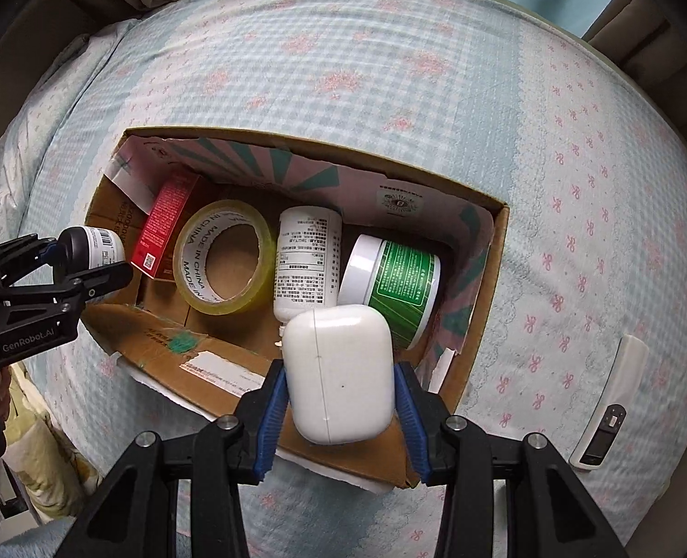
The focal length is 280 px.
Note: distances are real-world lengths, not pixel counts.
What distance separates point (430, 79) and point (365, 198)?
0.651 feet

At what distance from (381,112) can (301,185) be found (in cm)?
12.8

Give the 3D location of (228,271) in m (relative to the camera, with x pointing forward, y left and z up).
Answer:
(0.251, 0.108, 0.008)

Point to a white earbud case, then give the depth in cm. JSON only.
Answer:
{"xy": [342, 374], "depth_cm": 10.1}

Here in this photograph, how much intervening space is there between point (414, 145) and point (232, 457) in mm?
267

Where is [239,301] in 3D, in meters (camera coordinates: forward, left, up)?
(0.207, 0.080, -0.016)

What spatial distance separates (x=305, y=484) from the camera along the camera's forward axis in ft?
0.719

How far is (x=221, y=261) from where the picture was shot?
0.832 feet

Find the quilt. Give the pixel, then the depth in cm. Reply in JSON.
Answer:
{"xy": [570, 213], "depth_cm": 21.3}

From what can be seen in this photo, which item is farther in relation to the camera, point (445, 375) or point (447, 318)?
point (447, 318)

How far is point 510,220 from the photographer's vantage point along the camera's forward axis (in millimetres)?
224

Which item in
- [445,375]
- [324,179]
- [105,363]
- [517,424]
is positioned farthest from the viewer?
[105,363]

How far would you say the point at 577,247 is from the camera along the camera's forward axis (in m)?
0.209

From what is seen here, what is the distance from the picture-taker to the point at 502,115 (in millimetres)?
233

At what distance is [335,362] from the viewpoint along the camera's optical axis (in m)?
0.101

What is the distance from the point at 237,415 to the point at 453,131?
0.936ft

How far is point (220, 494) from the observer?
0.043 meters

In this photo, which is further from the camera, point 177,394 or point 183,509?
point 183,509

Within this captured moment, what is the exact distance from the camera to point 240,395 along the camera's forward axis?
0.163 m

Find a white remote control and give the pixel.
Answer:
(611, 406)
